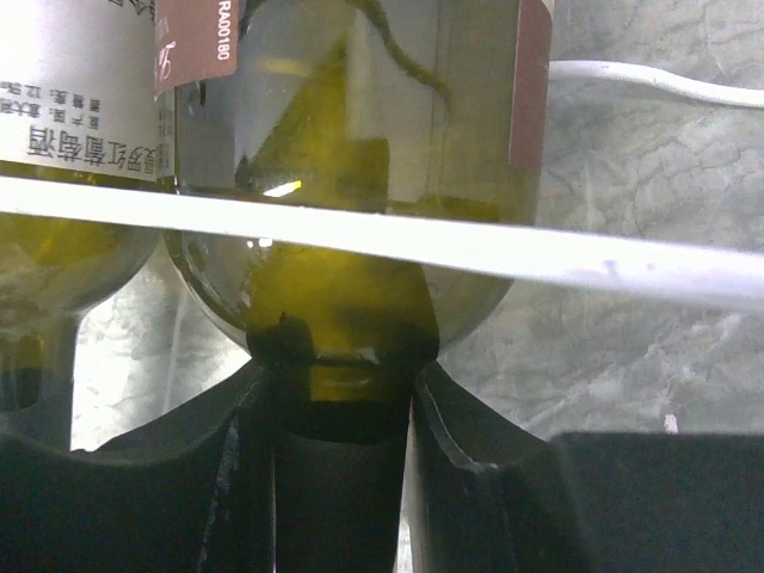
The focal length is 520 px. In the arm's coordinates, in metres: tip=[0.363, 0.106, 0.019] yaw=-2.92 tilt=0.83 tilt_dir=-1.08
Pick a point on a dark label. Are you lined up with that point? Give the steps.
Dark label: pixel (211, 36)
Where the gripper would land if lowered straight down: (361, 340)
Gap right in the picture: about -0.004 m
Gap up in the picture: about 0.065 m
Picture right, in the arm's axes = (cos(yaw), sin(yaw)) = (cos(-2.92), sin(-2.92)) = (-0.976, -0.220)
Picture up, in the arm's axes = (-sin(yaw), cos(yaw)) = (0.220, -0.976)
Move = gap right * picture right + gap up * picture up = -0.004 * (-0.976, -0.220) + 0.065 * (0.220, -0.976) = (0.018, -0.063) m
Target = tip + move = (0.363, 0.106) + (0.018, -0.063) = (0.381, 0.043) m
Distance to move = sqrt(0.018^2 + (-0.063)^2) = 0.066 m
Lined up (within 0.02 m)? 0.066 >= 0.02, so no
